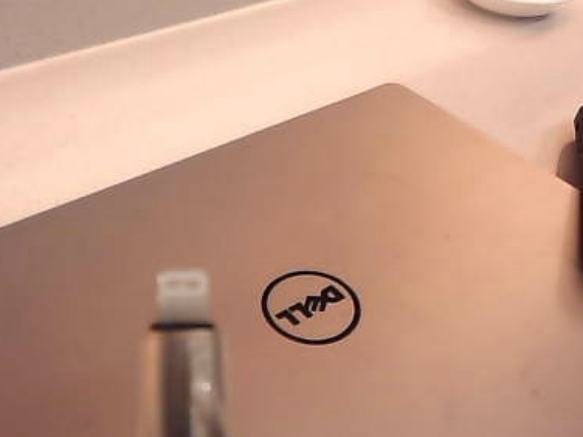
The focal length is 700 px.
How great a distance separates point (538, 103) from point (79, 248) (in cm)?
31.3

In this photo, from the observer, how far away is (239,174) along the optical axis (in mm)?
347

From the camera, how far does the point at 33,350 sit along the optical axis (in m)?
0.26

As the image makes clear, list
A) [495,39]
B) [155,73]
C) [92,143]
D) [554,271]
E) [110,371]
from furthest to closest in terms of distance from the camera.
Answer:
[495,39], [155,73], [92,143], [554,271], [110,371]

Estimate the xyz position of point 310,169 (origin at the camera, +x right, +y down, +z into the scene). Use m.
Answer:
(0.010, -0.025, 0.354)

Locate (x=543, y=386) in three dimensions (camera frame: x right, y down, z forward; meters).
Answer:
(0.093, 0.062, 0.263)

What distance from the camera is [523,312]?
0.953 feet

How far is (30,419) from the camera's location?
0.23 meters

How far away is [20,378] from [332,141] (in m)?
0.20

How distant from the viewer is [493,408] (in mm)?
253

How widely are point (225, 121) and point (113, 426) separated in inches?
8.93

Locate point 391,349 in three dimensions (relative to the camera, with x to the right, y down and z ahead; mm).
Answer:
(38, 50, 270)

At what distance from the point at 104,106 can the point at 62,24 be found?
0.07 m

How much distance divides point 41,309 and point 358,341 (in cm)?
12.4

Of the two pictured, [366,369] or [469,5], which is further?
[469,5]

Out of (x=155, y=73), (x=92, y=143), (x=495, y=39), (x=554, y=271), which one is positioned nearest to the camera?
(x=554, y=271)

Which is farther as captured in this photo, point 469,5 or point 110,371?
point 469,5

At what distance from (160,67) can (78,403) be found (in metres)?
0.28

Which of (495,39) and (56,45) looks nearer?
(56,45)

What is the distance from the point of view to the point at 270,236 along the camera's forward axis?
0.31m

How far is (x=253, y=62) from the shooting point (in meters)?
0.48

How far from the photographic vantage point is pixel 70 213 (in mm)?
313

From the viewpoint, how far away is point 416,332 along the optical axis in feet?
0.91
